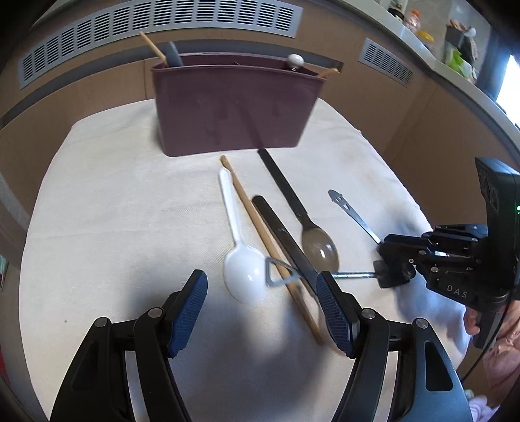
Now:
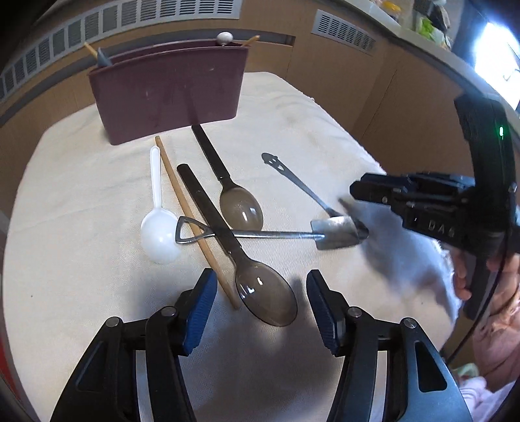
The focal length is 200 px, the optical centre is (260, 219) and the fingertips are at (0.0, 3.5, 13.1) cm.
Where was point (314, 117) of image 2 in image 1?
[369, 155]
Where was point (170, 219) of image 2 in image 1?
[259, 258]
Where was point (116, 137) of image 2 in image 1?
[174, 148]
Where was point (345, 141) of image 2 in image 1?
[395, 183]
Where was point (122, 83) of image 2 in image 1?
[189, 90]
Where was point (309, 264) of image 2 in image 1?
[374, 301]
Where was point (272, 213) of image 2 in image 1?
[345, 254]
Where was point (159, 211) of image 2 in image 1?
[245, 247]
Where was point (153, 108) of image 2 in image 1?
[216, 123]
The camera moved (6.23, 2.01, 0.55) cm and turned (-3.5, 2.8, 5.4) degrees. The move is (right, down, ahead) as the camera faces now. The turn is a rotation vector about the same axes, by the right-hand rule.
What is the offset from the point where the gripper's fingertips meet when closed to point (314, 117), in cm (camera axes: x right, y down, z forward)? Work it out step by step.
Same point in image 1: (369, 155)
Lens distortion: too large to triangulate
Depth ≈ 26.4 cm
Right of the camera ≈ 8.1 cm
Down from the camera ≈ -15.3 cm
From the fingertips = (right, down, depth) - fingertips = (8.1, -15.3, 26.4) - (0.0, 3.5, 13.1) = (8.1, -18.8, 13.3) cm
If I closed now, would that point be between the fingertips? no
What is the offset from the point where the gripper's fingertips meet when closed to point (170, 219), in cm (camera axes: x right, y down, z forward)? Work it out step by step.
Same point in image 1: (259, 258)
Lens distortion: too large to triangulate
Depth ≈ 14.4 cm
Right of the camera ≈ -7.0 cm
Down from the camera ≈ 0.0 cm
From the fingertips = (right, down, depth) - fingertips = (-7.0, 0.0, 14.4) - (0.0, 3.5, 13.1) = (-7.0, -3.5, 1.3) cm
If I closed now, would that point be between the fingertips? no
